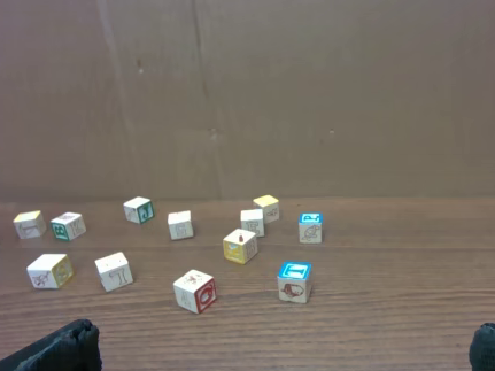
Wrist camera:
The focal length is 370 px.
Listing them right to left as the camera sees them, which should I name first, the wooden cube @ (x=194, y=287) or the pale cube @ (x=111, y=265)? the wooden cube
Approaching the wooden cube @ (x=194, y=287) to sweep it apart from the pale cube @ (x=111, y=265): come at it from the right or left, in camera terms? left
